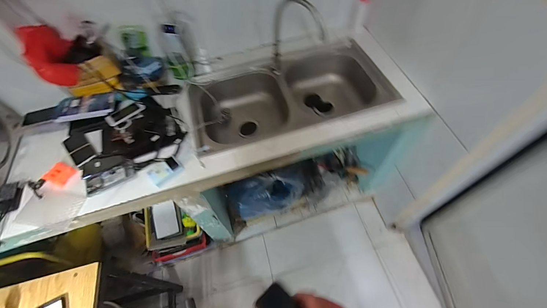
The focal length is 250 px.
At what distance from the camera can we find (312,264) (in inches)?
51.83

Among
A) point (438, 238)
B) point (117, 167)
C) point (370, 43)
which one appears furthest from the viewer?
point (438, 238)

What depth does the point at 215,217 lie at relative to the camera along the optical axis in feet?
3.502

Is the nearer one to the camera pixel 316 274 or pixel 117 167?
pixel 117 167

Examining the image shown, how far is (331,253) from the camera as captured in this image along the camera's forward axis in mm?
1304

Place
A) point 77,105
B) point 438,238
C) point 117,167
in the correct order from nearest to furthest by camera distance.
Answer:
point 117,167 < point 77,105 < point 438,238

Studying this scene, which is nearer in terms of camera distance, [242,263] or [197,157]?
[197,157]

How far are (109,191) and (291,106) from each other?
26.48 inches

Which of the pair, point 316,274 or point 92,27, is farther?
point 316,274

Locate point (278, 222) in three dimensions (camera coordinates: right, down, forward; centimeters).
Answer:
(2.9, 39.3, 142.7)

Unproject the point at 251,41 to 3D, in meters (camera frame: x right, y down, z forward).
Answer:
(-0.095, -0.480, 1.057)

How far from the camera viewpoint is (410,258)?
4.309ft

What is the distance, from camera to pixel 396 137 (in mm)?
1026

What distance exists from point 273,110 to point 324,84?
26.1 centimetres

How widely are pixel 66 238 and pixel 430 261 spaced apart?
1.792 meters

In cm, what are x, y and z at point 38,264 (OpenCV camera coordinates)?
(-96.4, 45.2, 101.3)

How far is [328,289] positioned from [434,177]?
745 millimetres

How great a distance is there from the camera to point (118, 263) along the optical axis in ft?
3.969

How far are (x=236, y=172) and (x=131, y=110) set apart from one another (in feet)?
1.573

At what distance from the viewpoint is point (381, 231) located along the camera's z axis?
4.549 ft

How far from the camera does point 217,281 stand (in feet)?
4.416

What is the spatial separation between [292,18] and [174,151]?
70.3 cm

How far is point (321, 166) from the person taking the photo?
4.291 ft
